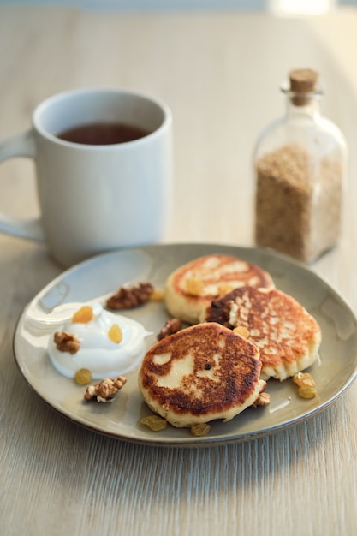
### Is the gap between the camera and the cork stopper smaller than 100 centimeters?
Yes

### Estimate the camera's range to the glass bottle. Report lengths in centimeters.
Close to 72.8 centimeters.

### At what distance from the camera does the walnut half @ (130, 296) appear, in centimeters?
It's about 68.7 centimeters away.

